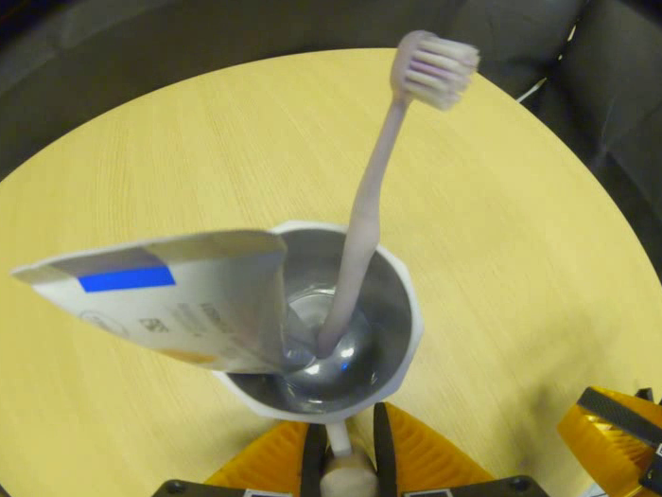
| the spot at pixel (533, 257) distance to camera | 30.0 centimeters. |
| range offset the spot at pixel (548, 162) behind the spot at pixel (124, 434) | 22.4 centimeters. |
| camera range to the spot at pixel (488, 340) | 24.8 centimeters. |
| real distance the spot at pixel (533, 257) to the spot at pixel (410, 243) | 16.1 centimeters. |
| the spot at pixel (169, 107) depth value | 38.3 centimeters. |
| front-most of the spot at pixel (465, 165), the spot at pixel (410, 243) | The spot at pixel (410, 243). |
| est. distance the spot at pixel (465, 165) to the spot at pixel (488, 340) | 25.4 centimeters. |
